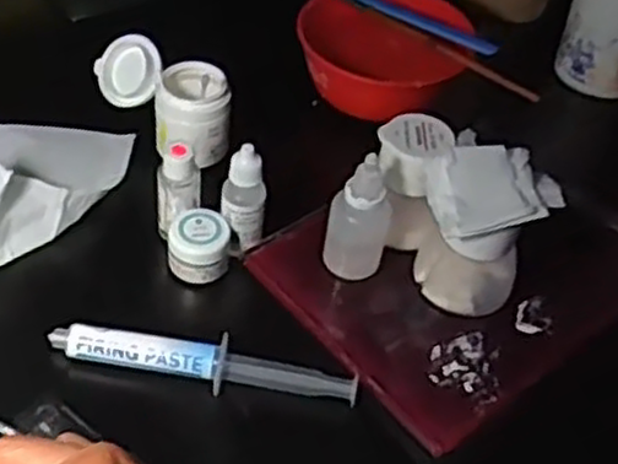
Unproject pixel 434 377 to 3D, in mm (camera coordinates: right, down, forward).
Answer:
(60, 70, 448)

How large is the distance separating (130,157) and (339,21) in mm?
165

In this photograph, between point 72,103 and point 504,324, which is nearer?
point 504,324

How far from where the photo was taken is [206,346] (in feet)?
1.419

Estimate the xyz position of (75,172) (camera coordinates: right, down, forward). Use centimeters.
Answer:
(-13.9, -3.5, 52.3)

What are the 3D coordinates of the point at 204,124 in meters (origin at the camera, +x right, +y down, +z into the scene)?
(-0.061, -0.062, 0.518)

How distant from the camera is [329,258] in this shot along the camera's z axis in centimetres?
48.4

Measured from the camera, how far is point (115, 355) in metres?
0.432

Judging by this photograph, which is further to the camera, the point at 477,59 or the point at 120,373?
the point at 477,59

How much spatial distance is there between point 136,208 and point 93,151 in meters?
0.050

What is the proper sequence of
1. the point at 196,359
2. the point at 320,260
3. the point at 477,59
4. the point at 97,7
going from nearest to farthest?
the point at 196,359 < the point at 320,260 < the point at 477,59 < the point at 97,7

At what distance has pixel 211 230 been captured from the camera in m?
0.472

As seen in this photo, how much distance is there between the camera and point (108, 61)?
21.20 inches

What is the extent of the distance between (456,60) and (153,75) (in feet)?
0.593

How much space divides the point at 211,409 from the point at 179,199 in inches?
4.61

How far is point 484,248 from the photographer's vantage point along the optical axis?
1.454 feet

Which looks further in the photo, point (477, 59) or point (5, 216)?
point (477, 59)

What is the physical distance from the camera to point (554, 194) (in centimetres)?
44.2

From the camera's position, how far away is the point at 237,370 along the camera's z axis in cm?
43.4

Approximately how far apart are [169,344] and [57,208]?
0.111 meters

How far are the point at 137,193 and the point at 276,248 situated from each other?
3.66 inches

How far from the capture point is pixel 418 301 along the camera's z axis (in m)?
0.482

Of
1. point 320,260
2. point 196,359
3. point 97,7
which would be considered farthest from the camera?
point 97,7
